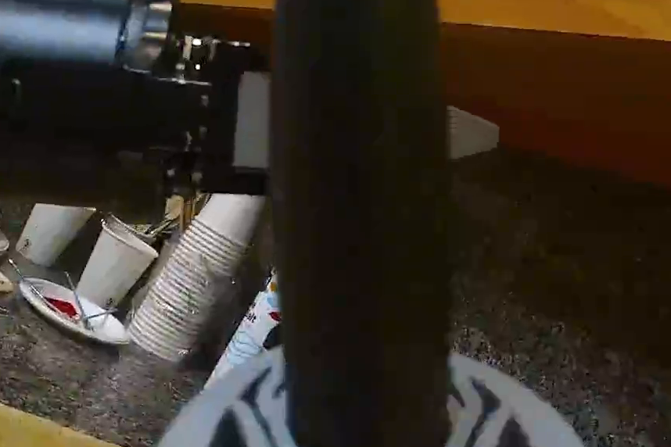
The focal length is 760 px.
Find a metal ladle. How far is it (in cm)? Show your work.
Location: (352, 18)
Edge pixels: (272, 114), (446, 104)
Apparent span = √((446 - 272)² + (114 - 104)²) = 174 px
Physical span ≈ 1.9 cm
Distance = focal length × physical span / apparent span = 760 × 1.9 / 174 = 8.3 cm
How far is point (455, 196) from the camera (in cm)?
95.0
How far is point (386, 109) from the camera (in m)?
0.081
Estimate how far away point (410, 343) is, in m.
0.085
